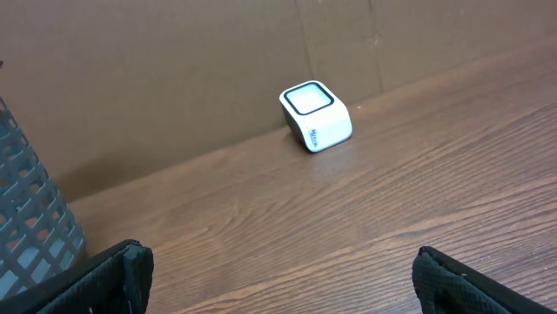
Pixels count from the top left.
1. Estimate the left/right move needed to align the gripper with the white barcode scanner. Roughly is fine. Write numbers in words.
Right: six centimetres
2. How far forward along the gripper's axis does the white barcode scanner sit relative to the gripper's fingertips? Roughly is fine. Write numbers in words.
Thirty-nine centimetres
